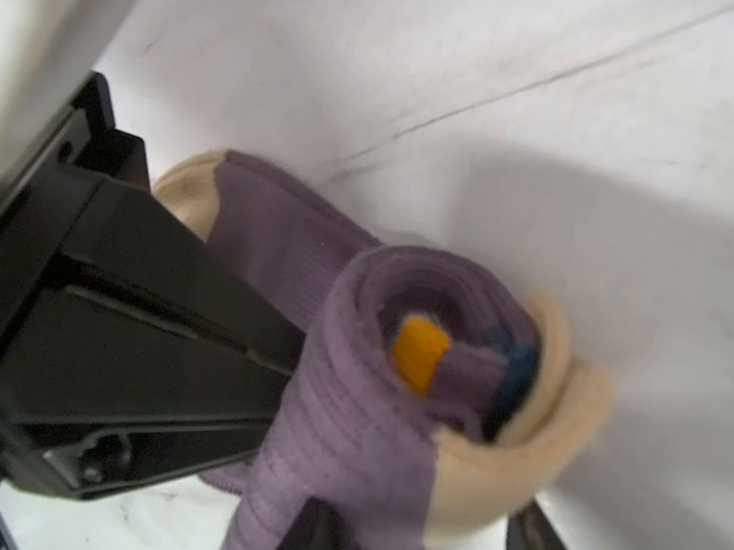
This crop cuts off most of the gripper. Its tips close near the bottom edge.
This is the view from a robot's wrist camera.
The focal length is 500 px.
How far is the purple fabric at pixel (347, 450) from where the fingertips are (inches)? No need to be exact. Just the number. 1
